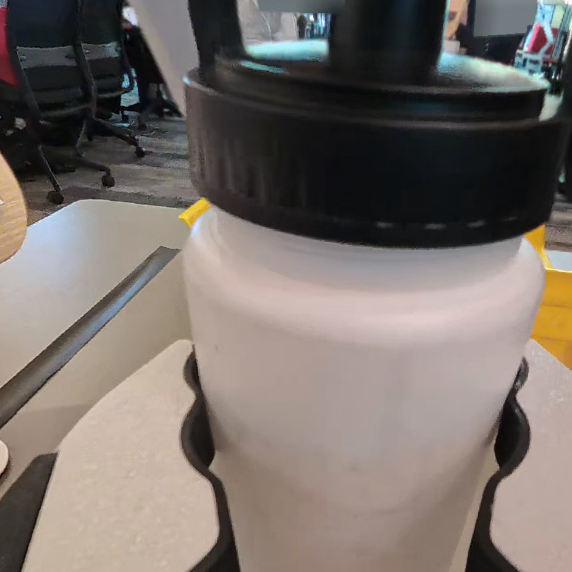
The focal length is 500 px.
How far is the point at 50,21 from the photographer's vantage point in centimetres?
276.7

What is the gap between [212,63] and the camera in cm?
10.5

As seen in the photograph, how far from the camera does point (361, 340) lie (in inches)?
2.91

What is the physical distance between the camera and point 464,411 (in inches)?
3.29

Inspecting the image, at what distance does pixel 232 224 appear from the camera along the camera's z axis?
8.5 centimetres

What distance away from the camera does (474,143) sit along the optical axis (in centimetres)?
6.6

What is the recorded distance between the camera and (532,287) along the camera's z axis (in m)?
0.082

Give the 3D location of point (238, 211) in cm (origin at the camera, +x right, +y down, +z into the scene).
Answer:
(-0.6, -1.0, 7.8)

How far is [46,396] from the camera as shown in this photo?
34.7 cm

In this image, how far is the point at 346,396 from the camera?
7.9cm
